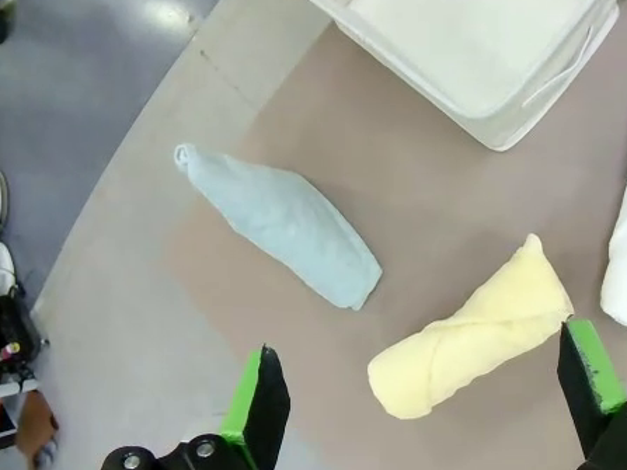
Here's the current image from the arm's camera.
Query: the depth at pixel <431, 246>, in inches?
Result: 21.6 in
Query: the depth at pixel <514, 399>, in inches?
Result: 19.9 in
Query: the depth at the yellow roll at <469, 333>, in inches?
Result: 17.9 in
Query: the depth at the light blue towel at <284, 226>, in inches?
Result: 20.0 in
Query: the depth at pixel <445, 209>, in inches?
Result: 21.2 in
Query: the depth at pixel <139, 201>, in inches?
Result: 77.4 in
